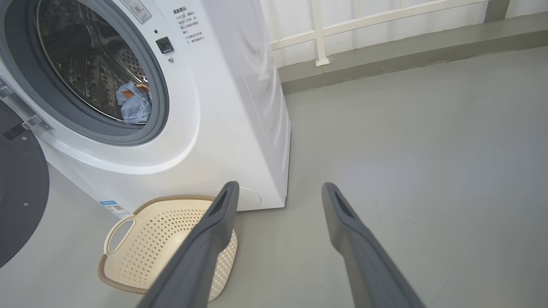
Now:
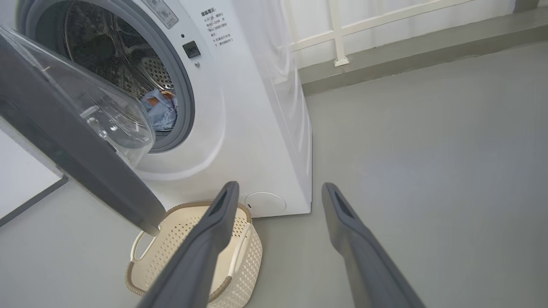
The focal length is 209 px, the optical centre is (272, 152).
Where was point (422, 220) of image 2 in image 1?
[385, 214]
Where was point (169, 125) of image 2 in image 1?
[144, 118]
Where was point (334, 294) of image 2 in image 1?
[301, 283]
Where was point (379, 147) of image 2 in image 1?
[352, 145]
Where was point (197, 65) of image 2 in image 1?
[170, 60]
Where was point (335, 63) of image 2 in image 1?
[316, 63]
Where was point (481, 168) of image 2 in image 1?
[442, 167]
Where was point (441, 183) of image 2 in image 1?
[405, 180]
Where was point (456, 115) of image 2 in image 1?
[424, 117]
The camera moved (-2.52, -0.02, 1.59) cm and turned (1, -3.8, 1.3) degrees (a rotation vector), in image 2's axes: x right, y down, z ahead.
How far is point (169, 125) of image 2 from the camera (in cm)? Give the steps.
In image 1: (144, 118)
Lens distortion: small
Without the rotation = (144, 118) rotated by (-1, 3.8, -1.3) degrees = (162, 126)
Parallax in x = 162 - 169 = -7 px, too small to triangulate
Depth ≈ 46.0 cm
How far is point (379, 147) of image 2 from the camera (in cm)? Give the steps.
In image 1: (352, 145)
Lens distortion: small
Without the rotation = (352, 145) rotated by (-1, 3.8, -1.3) degrees = (368, 146)
Parallax in x = 368 - 379 = -11 px
Pixels from centre = 368 - 272 = 96 px
Depth = (focal length × move right - pixels from centre × move ahead) / parallax = (209 × (-2.52) - 96 × 1.59) / (-11) = (-526.68 - 152.64) / (-11) = -679.32 / (-11) = 61.8 cm
